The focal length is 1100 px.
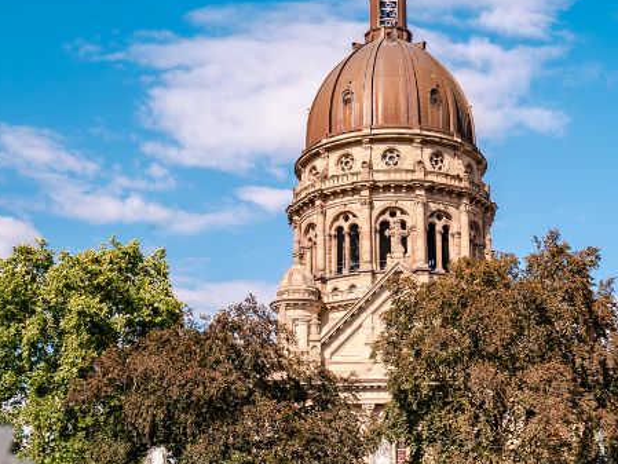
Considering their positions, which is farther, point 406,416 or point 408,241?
point 408,241

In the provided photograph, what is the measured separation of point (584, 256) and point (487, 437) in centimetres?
637

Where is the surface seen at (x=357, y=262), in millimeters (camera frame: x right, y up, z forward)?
(2697, -1687, 61118)

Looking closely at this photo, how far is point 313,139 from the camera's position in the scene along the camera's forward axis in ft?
214

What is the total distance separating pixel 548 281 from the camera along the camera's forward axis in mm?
32541

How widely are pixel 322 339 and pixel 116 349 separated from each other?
18.9m

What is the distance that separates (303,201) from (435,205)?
7614mm

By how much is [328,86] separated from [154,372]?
37.9 metres

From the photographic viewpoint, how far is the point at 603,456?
30843mm

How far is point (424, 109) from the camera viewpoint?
207 ft

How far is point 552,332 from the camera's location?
31.7 m

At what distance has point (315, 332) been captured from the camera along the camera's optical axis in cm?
5501

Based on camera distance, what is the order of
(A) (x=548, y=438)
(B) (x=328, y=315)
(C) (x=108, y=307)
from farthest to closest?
(B) (x=328, y=315) → (C) (x=108, y=307) → (A) (x=548, y=438)

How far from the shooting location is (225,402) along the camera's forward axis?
30.6 meters

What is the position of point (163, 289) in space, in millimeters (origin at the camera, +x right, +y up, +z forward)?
(-5735, -2283, 43707)

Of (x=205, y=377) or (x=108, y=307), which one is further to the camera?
(x=108, y=307)

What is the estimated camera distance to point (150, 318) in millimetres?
42462

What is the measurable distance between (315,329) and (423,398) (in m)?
23.0

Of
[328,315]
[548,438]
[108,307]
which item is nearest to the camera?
[548,438]

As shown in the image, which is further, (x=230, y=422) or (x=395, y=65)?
(x=395, y=65)

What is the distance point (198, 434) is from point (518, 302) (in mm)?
9792

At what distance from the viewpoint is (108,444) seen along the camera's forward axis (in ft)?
106

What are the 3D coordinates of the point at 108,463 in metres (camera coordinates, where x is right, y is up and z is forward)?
(-5.76, -6.64, 31.86)
